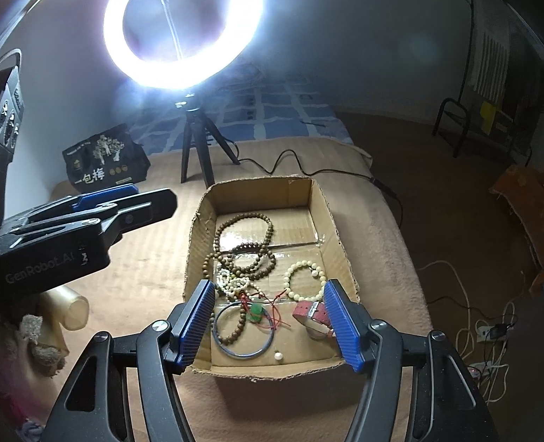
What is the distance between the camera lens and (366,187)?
40.4 centimetres

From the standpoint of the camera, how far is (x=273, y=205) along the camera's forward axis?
356mm

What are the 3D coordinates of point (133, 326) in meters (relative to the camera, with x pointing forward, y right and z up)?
(0.235, -0.199, -0.149)

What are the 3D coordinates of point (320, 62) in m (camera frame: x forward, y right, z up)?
(1.206, 0.348, 1.134)

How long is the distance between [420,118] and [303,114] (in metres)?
1.508

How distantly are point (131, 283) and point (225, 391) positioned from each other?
21.7 cm

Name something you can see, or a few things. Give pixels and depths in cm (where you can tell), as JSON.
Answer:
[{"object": "blue bangle", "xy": [246, 331]}, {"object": "beige cup", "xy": [68, 308]}, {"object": "cream bead bracelet", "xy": [304, 280]}, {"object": "white bead string", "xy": [233, 283]}, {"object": "black printed bag", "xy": [105, 164], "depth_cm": 40.0}, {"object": "loose pearl", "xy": [279, 357], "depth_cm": 20.8}]

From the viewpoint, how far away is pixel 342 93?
138.6cm

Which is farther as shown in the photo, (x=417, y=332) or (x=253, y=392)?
(x=417, y=332)

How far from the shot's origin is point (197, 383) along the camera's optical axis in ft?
0.633

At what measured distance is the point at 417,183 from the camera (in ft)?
2.994

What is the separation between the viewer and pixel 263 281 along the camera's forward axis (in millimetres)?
278

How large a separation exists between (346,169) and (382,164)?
0.734 meters

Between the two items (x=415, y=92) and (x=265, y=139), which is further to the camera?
(x=415, y=92)

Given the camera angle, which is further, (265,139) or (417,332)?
(265,139)

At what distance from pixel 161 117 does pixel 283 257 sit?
2.810 feet

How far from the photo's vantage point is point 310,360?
0.207m

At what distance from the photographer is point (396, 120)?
143.8 cm
